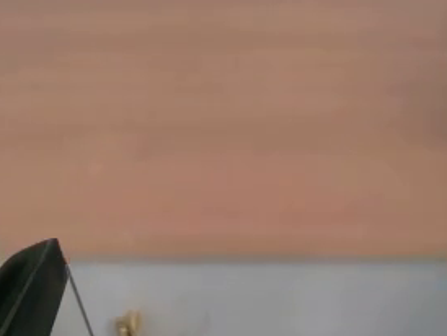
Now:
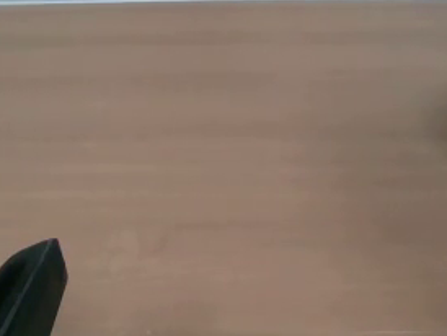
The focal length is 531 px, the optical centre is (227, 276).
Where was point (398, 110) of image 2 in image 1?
[423, 21]
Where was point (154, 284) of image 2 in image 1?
[139, 187]
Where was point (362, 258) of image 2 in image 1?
[389, 162]
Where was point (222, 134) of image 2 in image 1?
[222, 42]
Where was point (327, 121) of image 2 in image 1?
[341, 30]
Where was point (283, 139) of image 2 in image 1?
[292, 46]
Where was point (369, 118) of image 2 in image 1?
[390, 28]
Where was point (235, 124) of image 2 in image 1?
[237, 33]
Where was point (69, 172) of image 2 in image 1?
[44, 76]
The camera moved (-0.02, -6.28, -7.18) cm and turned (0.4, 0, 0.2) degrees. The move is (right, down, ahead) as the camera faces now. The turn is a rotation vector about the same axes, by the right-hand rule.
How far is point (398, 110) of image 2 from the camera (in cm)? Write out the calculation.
Same point in image 1: (423, 21)
Lens distortion: small
With the camera's turn undone = (423, 21) rotated by (-0.4, 0, -0.2) degrees = (421, 25)
Parallax in y = 25 - 110 = -85 px
Pixels from centre = 25 - 276 = -251 px
Depth = (focal length * move down - pixels from centre * move ahead) / parallax = (531 * (-6.28) - (-251) * (-7.18)) / (-85) = (-3334.68 - 1802.18) / (-85) = -5136.86 / (-85) = 60.4 cm
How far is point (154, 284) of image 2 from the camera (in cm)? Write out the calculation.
Same point in image 1: (139, 187)
Lens distortion: small
With the camera's turn undone = (139, 187) rotated by (-0.4, 0, -0.2) degrees = (139, 191)
Parallax in y = 191 - 284 = -93 px
Pixels from centre = 191 - 276 = -85 px
Depth = (focal length * move down - pixels from centre * move ahead) / parallax = (531 * (-6.28) - (-85) * (-7.18)) / (-93) = (-3334.68 - 610.3) / (-93) = -3944.98 / (-93) = 42.4 cm
